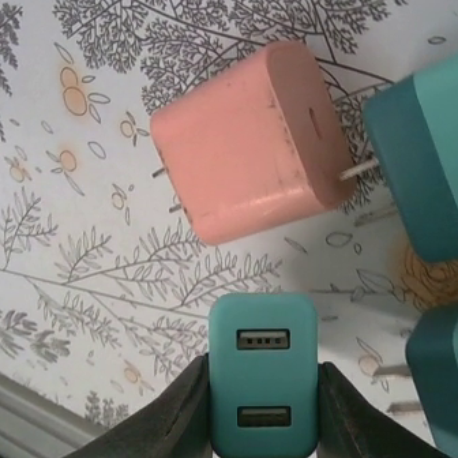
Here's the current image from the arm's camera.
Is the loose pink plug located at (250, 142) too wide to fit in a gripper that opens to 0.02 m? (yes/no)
yes
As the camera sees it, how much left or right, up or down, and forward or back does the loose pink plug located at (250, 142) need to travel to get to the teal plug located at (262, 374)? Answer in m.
right 0.00 / down 0.06 / back 0.00
